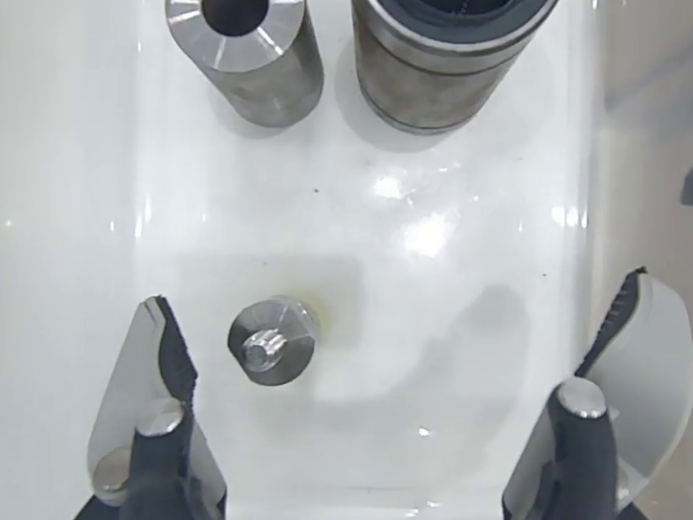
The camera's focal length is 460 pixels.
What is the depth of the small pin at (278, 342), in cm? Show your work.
True size ≈ 2.4 cm
Endpoints: (251, 304), (301, 374)
Size in pixels = √((301 - 251)² + (374 - 304)²) = 86 px
Distance = focal length · true size / size in pixels = 460 · 2.4 / 86 = 12.8 cm
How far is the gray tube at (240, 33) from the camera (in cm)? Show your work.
True size ≈ 3.6 cm
Endpoints: (180, 48), (310, 17)
Size in pixels = √((310 - 180)² + (48 - 17)²) = 134 px
Distance = focal length · true size / size in pixels = 460 · 3.6 / 134 = 12.4 cm
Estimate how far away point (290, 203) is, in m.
0.174
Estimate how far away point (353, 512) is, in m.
0.182
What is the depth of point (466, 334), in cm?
17.9
